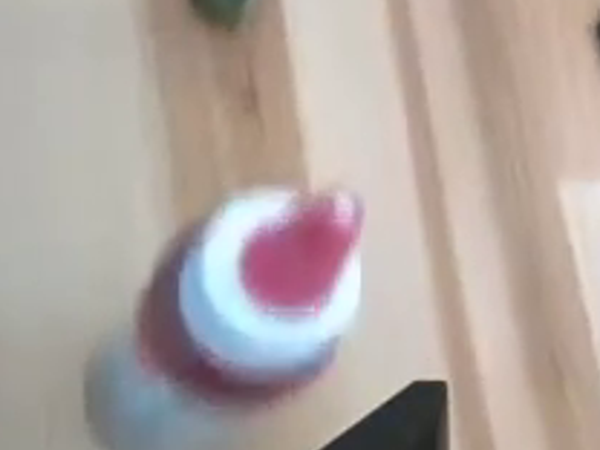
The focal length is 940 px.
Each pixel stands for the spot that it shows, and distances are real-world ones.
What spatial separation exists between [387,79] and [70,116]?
3.77 inches

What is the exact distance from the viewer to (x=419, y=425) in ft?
0.29

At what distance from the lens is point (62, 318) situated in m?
0.24

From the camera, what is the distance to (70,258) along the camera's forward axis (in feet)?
0.81

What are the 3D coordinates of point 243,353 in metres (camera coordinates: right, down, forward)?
(-0.009, 0.021, 0.158)

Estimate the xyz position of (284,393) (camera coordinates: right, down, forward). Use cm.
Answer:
(-0.2, 3.0, 16.9)

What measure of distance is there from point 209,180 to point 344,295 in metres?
0.12

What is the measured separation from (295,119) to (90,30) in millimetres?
59

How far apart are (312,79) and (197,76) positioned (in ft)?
0.11

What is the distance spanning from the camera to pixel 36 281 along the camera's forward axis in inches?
9.55

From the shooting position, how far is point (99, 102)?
0.872ft

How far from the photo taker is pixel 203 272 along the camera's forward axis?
15.5 cm

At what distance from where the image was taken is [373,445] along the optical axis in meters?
0.09

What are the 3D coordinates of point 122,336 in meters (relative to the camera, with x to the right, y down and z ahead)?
(-0.042, 0.028, 0.244)

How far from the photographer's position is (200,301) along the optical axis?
0.514ft

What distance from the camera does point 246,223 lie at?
0.16 meters

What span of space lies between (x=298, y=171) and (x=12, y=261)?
80 millimetres
